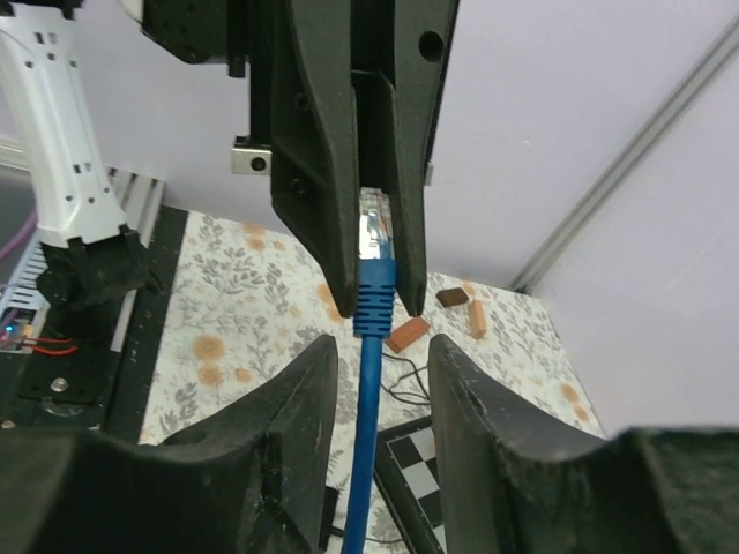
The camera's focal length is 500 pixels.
<question>Guess how far the spot at pixel <356, 72> is from the lens. In millimetres, please. Just the number.</question>
<answer>158</answer>
<question>Tell me the distance from the viewpoint to the spot at pixel <103, 68>. In millimetres, please. Just the number.</question>
<answer>677</answer>
<question>Of the spot at pixel <283, 184> and the spot at pixel <654, 194>, which one is farther from the camera?</question>
<answer>spot at pixel <654, 194></answer>
<question>The spot at pixel <340, 517> vs the spot at pixel <486, 406>, which is nearer the lens?</question>
<answer>spot at pixel <486, 406></answer>
<question>Please estimate how far the spot at pixel <340, 517> lies from the spot at pixel <581, 407>. In millimetres, please. Just the number.</question>
<answer>499</answer>
<question>I want to know how far the spot at pixel <581, 407> is from the camera. In millimetres, please. Just the number.</question>
<answer>840</answer>
